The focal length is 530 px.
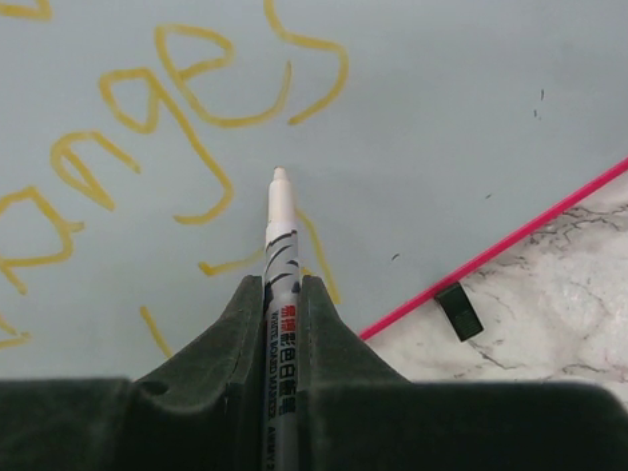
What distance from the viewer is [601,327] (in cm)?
25.7

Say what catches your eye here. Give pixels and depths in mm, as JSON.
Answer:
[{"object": "white marker", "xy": [277, 232], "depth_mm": 156}]

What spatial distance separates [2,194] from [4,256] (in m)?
0.026

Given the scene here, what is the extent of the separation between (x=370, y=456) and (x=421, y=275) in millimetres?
222

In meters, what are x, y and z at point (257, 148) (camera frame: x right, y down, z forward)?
(-0.022, -0.034, 0.207)

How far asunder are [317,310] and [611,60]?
0.185 meters

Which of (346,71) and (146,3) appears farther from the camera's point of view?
(346,71)

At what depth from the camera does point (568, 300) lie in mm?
264

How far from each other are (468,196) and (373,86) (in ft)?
0.226

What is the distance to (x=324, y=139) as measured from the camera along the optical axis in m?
0.213

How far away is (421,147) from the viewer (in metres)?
0.223

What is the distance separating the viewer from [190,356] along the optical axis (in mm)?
93

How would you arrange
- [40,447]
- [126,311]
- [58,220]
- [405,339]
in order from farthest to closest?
[405,339], [126,311], [58,220], [40,447]

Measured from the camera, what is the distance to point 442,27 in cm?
20.3

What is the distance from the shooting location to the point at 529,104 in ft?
0.730

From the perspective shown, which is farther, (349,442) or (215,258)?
(215,258)

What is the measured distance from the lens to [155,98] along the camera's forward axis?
0.188 metres

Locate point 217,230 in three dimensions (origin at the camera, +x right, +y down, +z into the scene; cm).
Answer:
(-4.0, -0.2, 21.8)
